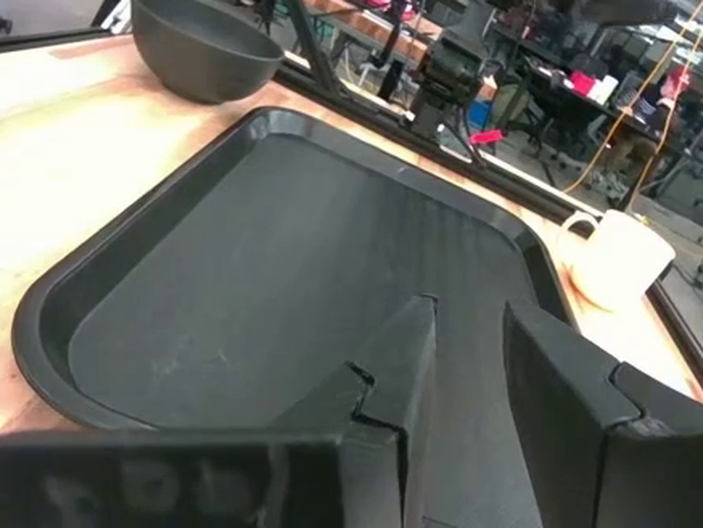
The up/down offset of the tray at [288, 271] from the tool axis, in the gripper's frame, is 101 mm down.
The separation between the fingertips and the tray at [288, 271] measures 289 mm.
